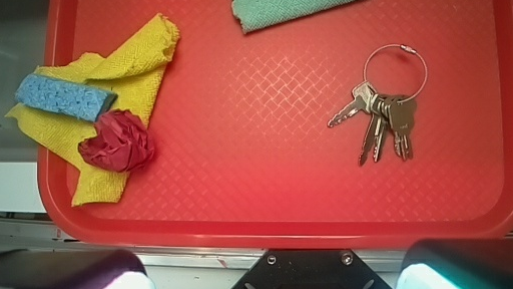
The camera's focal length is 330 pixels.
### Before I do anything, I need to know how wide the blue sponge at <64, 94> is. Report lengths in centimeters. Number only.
3

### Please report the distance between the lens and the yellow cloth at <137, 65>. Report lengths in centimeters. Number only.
26

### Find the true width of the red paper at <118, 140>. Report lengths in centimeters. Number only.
4

